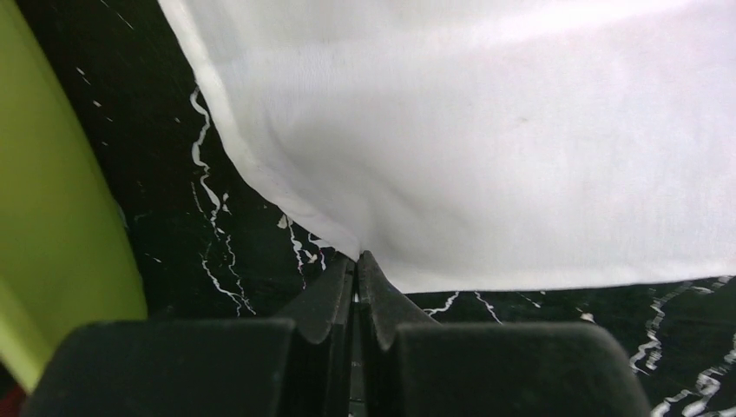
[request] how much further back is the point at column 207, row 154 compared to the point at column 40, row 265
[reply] 4.0 centimeters
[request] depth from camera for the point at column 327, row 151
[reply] 14.3 centimeters
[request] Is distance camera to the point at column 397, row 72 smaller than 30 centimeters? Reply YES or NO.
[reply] YES
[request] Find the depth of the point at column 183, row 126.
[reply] 14.8 centimeters
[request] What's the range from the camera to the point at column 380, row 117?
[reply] 13.5 centimeters
